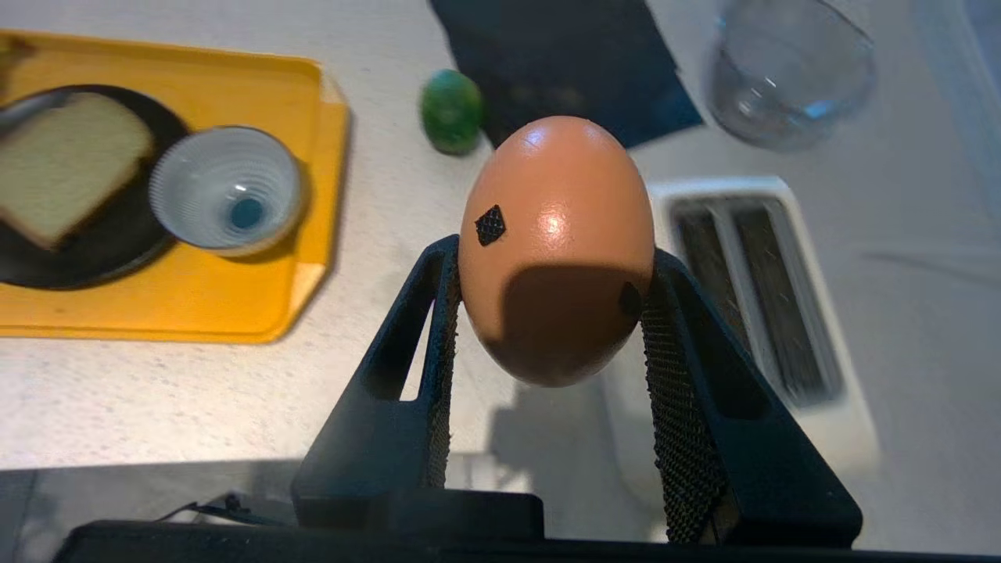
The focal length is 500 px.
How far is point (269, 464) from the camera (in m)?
0.402
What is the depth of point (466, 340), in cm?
45.4
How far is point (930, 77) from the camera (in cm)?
55.5
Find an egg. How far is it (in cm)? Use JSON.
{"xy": [557, 220], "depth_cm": 9.1}
